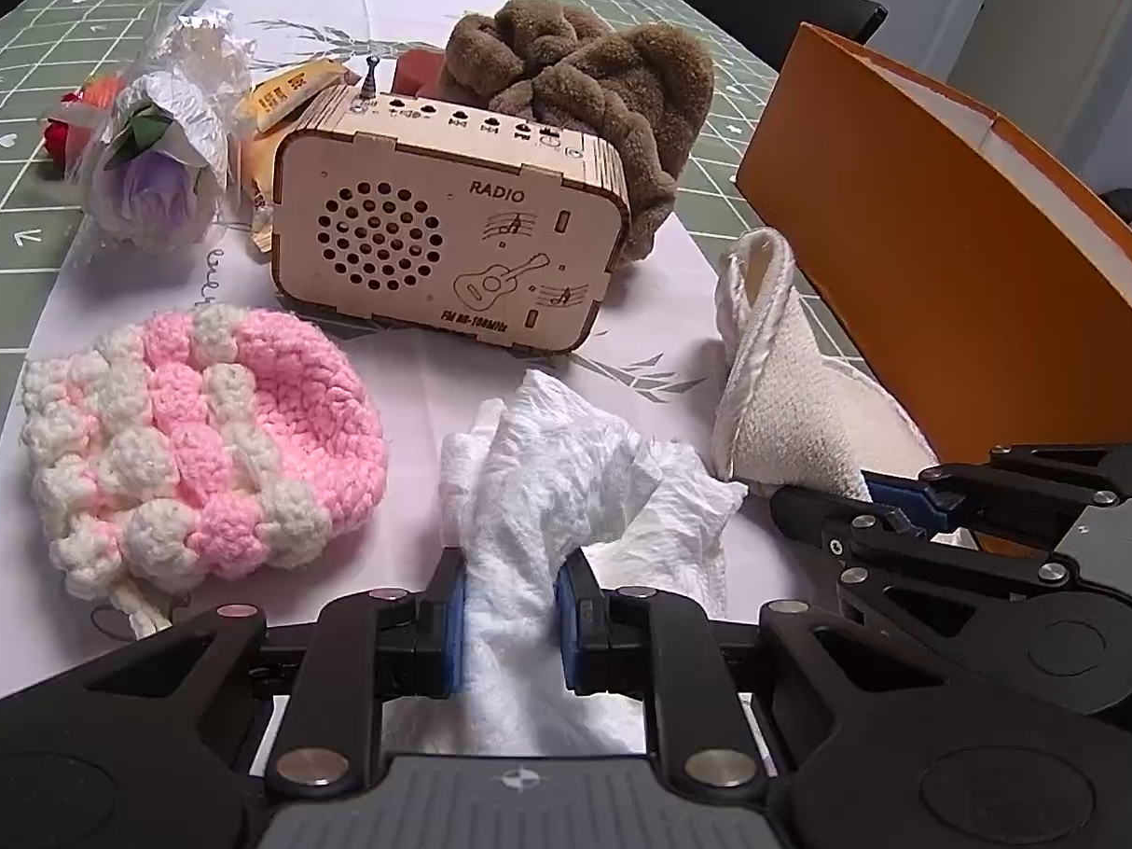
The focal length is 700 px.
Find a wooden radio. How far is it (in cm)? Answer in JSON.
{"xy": [445, 233], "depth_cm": 21.5}
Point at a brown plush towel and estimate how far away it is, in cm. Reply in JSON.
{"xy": [590, 75], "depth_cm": 26.4}
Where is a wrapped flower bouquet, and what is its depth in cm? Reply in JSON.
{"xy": [160, 149], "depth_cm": 19.7}
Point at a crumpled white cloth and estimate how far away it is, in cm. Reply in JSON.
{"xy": [562, 485], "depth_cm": 14.1}
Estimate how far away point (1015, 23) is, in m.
1.852
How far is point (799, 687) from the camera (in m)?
0.077
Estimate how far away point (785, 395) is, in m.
0.208
